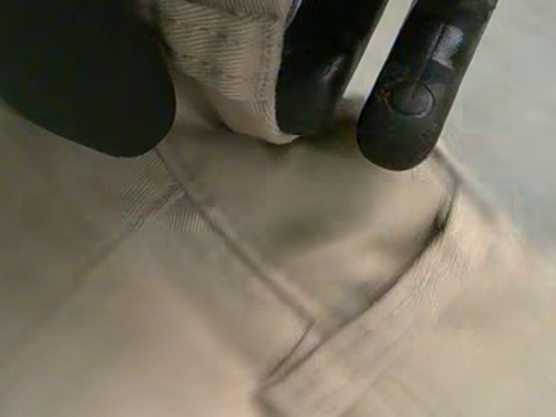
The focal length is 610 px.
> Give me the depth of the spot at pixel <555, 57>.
~62.8 centimeters
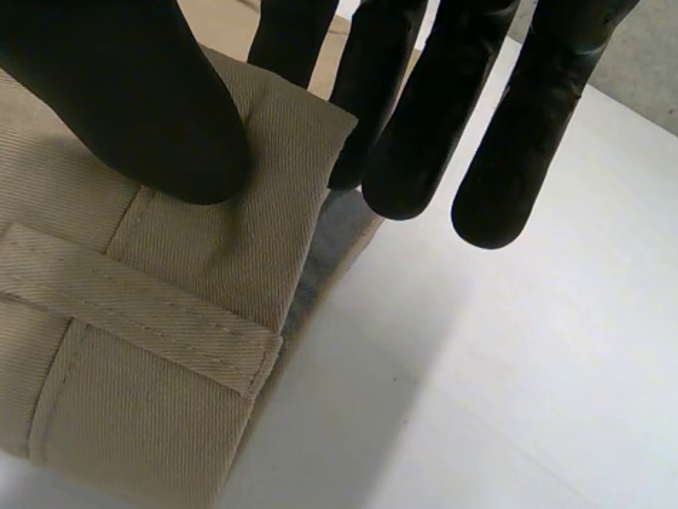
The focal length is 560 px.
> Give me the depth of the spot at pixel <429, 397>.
~19.5 centimeters
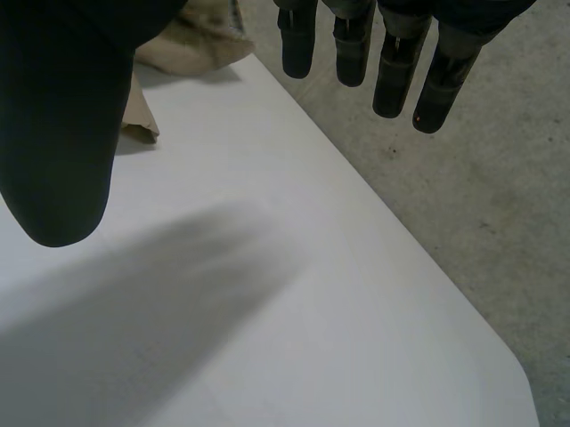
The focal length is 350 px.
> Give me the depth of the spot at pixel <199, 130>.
~37.8 centimeters
